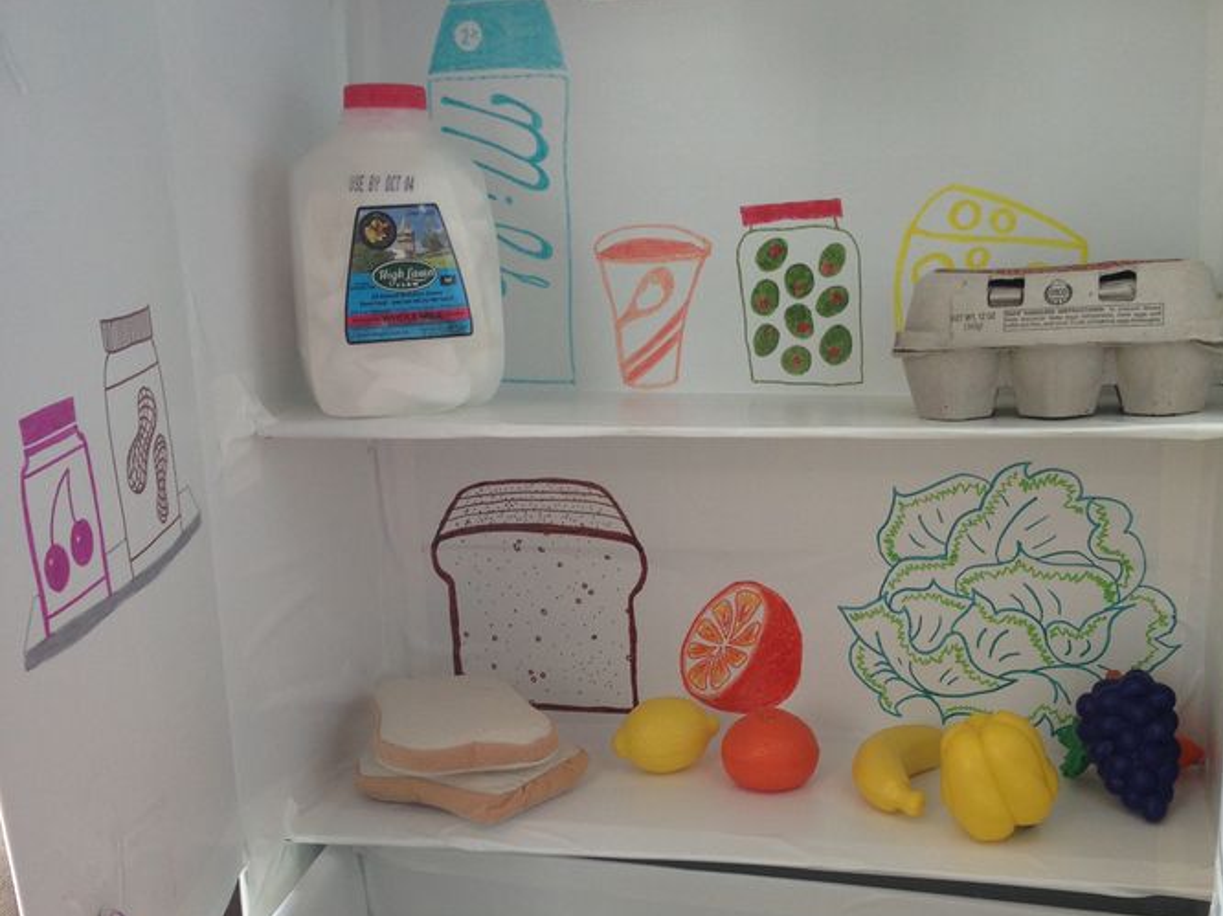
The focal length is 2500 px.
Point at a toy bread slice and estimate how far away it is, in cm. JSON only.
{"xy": [476, 786], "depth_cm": 119.1}
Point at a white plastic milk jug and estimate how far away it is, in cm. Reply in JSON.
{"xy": [393, 265], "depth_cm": 114.0}
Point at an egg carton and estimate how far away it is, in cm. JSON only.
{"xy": [1064, 338], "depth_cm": 109.4}
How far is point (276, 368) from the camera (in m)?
1.178
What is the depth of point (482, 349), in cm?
117.1
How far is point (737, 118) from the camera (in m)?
1.197
